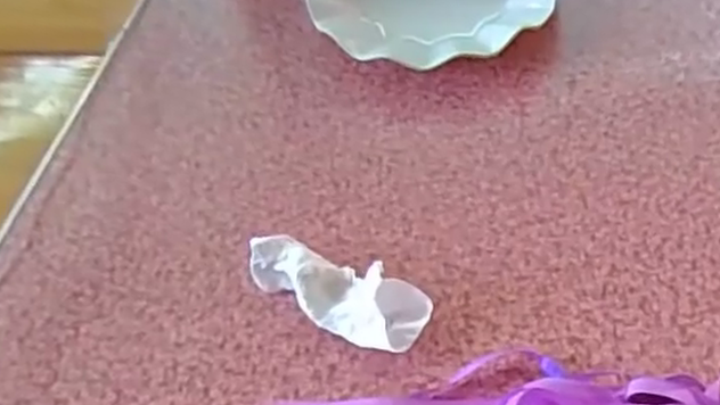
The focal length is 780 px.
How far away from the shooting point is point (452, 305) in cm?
43.6

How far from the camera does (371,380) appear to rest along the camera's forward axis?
42.1 centimetres

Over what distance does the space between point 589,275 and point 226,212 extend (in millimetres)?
223

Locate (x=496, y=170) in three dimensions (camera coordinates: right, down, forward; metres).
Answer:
(0.085, -0.020, 0.485)

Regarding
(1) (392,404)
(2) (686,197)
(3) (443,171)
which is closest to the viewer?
(1) (392,404)

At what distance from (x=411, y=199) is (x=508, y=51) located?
0.139 m

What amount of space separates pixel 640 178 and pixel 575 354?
12.4 cm

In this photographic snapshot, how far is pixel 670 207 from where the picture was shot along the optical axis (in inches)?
17.49

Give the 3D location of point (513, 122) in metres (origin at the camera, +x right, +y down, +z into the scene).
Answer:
(0.100, -0.053, 0.504)

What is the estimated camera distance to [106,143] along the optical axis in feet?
1.791

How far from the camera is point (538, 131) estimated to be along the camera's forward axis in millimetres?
495

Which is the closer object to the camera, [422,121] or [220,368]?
[220,368]

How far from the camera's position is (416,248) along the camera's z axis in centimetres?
46.4

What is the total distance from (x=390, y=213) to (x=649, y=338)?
0.555ft

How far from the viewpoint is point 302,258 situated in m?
0.445

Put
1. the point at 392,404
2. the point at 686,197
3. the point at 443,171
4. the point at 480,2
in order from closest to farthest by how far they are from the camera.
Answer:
1. the point at 392,404
2. the point at 686,197
3. the point at 443,171
4. the point at 480,2

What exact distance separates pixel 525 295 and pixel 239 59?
27.8cm

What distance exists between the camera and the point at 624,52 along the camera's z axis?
1.717 feet

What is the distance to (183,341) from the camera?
455mm

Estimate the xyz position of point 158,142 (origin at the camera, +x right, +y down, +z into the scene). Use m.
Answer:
(-0.128, -0.040, 0.541)

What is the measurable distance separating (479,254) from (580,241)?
0.059 meters

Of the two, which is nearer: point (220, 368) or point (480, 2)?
point (220, 368)
